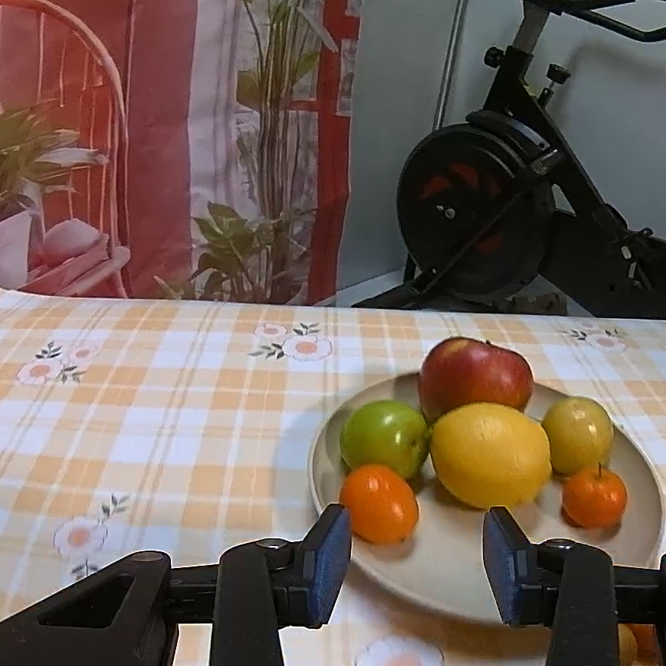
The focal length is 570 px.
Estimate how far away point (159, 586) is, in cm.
8.4
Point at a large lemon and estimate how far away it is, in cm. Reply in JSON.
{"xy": [486, 451], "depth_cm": 27.9}
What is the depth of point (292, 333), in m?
0.455
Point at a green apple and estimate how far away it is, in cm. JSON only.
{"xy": [389, 434], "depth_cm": 29.3}
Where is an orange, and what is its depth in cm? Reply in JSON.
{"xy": [380, 502], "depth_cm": 26.6}
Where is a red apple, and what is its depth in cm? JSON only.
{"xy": [461, 372], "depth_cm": 32.7}
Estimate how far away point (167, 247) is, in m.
0.735
